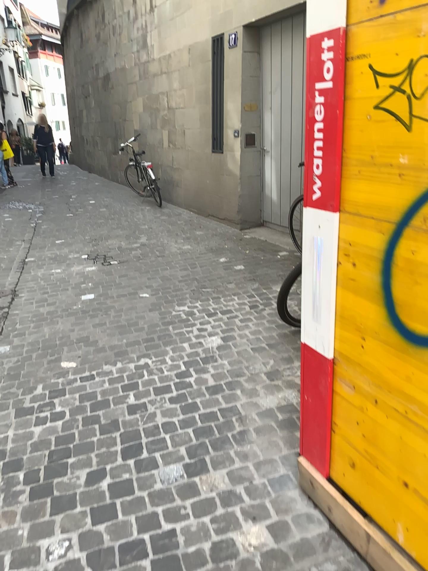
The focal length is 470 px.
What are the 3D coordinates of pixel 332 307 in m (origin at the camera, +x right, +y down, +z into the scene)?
(0.39, 0.09, 1.55)

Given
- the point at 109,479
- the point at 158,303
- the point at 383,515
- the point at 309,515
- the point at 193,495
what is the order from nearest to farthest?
the point at 383,515 < the point at 309,515 < the point at 193,495 < the point at 109,479 < the point at 158,303

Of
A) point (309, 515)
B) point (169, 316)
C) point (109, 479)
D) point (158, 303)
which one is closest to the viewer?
point (309, 515)

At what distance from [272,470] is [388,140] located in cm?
143

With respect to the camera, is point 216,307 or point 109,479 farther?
point 216,307

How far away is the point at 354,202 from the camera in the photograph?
137 centimetres

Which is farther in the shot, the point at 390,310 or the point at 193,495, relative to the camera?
the point at 193,495

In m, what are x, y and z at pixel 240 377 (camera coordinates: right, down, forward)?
(0.16, 0.56, 2.73)

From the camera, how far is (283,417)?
2359 mm

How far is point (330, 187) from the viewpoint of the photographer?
4.67 ft

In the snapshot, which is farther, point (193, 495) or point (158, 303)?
point (158, 303)

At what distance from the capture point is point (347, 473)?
1.65 meters

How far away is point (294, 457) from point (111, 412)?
0.99 m

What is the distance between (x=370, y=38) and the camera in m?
1.21

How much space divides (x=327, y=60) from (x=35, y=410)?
7.30 ft

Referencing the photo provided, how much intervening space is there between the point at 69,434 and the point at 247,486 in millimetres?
952

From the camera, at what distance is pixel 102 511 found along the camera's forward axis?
1.87 metres

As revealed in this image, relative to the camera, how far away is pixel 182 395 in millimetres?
2604

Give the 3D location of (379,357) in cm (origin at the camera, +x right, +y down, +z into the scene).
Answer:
(49, 23, 139)

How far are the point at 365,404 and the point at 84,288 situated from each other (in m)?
3.38

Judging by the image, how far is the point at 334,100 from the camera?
4.42 ft

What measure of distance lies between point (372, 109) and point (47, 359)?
8.51 feet

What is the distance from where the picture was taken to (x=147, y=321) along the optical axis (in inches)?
141
